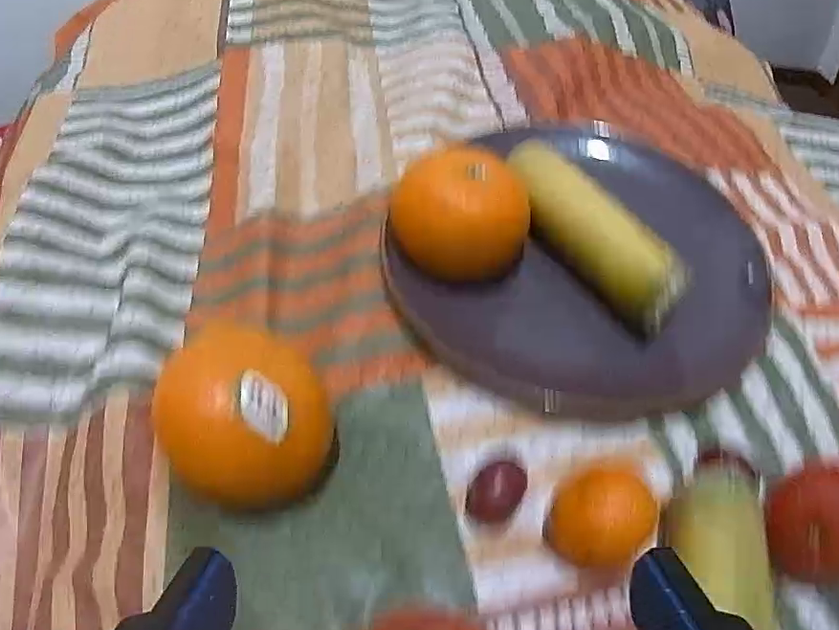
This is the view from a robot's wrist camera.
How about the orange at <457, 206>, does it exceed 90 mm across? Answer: nope
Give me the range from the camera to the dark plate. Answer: approximately 252 mm
